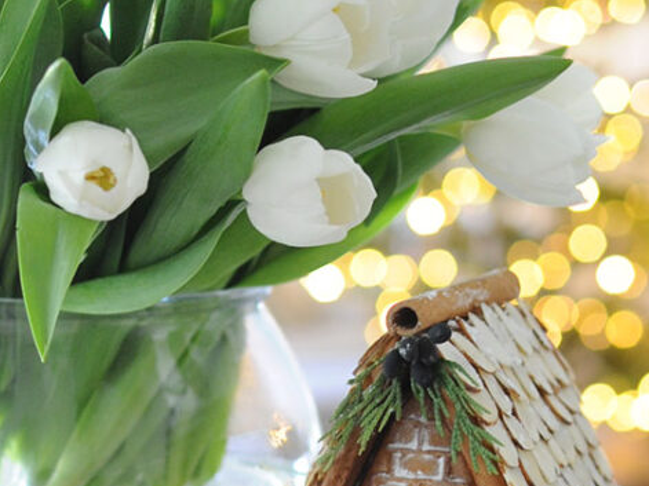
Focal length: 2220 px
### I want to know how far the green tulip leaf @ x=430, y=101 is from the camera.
791mm

